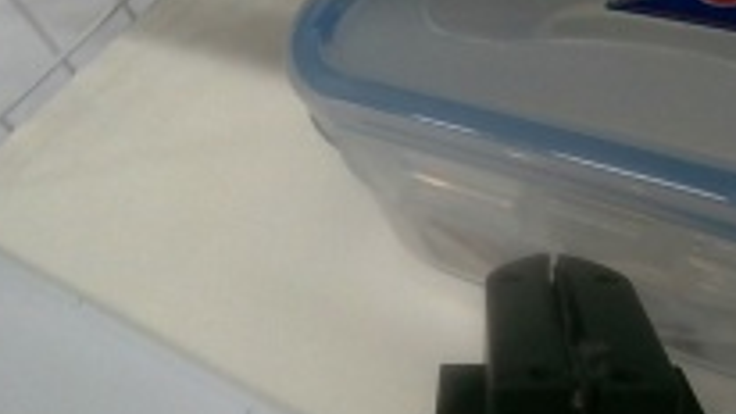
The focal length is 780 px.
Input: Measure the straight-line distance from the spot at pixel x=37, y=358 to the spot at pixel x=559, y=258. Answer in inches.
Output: ~6 inches
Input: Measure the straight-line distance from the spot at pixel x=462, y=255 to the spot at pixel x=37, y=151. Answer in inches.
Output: ~5 inches
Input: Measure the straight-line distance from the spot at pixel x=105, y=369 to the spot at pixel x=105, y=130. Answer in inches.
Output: ~3 inches
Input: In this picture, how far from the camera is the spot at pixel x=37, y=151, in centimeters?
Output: ~22 centimeters
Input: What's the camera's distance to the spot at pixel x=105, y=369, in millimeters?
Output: ~184 millimeters
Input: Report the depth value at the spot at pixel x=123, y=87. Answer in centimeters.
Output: ~23 centimeters
